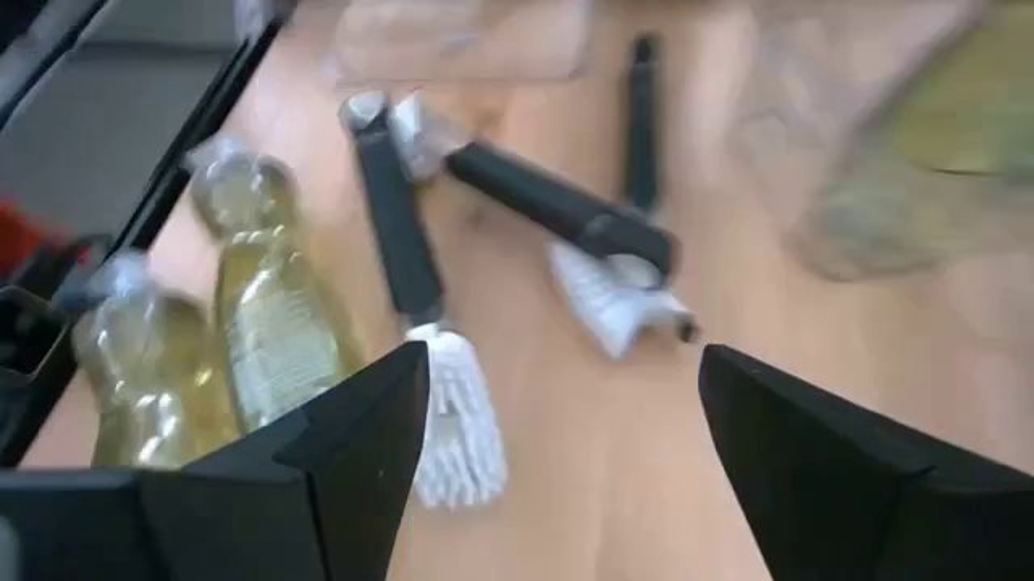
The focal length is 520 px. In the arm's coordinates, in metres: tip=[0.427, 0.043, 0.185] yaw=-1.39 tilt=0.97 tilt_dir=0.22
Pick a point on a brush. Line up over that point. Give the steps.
Brush: at (461, 468)
Going straight down, the gripper lands at: (559, 539)
Gap right in the image ~ -0.048 m
Gap up in the image ~ 0.028 m
Image right, in the arm's axes = (cos(yaw), sin(yaw)) = (cos(-1.39), sin(-1.39)) = (0.180, -0.984)
Image up, in the arm's axes = (-sin(yaw), cos(yaw)) = (0.984, 0.180)
Move = gap right * image right + gap up * image up = -0.048 * (0.180, -0.984) + 0.028 * (0.984, 0.180) = (0.019, 0.052) m
New position = tip + move = (0.427, 0.043) + (0.019, 0.052) = (0.446, 0.095) m
Distance to move = sqrt(0.019**2 + 0.052**2) = 0.055 m
Lined up to begin with (within 0.02 m)? 0.055 >= 0.02, so no
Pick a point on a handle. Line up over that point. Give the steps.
Handle: at (590, 223)
Going straight down, the gripper lands at: (559, 539)
Gap right in the image ~ 0.022 m
Gap up in the image ~ 0.143 m
Image right, in the arm's axes = (cos(yaw), sin(yaw)) = (cos(-1.39), sin(-1.39)) = (0.180, -0.984)
Image up, in the arm's axes = (-sin(yaw), cos(yaw)) = (0.984, 0.180)
Move = gap right * image right + gap up * image up = 0.022 * (0.180, -0.984) + 0.143 * (0.984, 0.180) = (0.145, 0.004) m
New position = tip + move = (0.427, 0.043) + (0.145, 0.004) = (0.572, 0.047) m
Distance to move = sqrt(0.145**2 + 0.004**2) = 0.145 m
Lined up to begin with (within 0.02 m)? 0.145 >= 0.02, so no
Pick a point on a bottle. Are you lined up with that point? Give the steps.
Bottle: at (141, 338)
Going straight down, the gripper lands at: (559, 539)
Gap right in the image ~ -0.225 m
Gap up in the image ~ 0.093 m
Image right, in the arm's axes = (cos(yaw), sin(yaw)) = (cos(-1.39), sin(-1.39)) = (0.180, -0.984)
Image up, in the arm's axes = (-sin(yaw), cos(yaw)) = (0.984, 0.180)
Move = gap right * image right + gap up * image up = -0.225 * (0.180, -0.984) + 0.093 * (0.984, 0.180) = (0.051, 0.238) m
New position = tip + move = (0.427, 0.043) + (0.051, 0.238) = (0.478, 0.281) m
Distance to move = sqrt(0.051**2 + 0.238**2) = 0.243 m
Lined up (within 0.02 m)? 0.243 >= 0.02, so no
